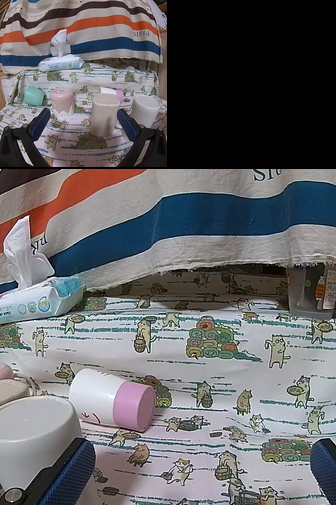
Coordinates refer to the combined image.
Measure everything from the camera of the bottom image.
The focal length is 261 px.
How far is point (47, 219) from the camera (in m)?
0.40
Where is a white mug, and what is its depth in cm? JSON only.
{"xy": [34, 442], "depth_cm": 12.6}
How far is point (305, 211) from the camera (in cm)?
27.7
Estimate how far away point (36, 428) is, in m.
0.14
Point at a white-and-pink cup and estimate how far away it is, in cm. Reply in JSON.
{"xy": [112, 398], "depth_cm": 32.3}
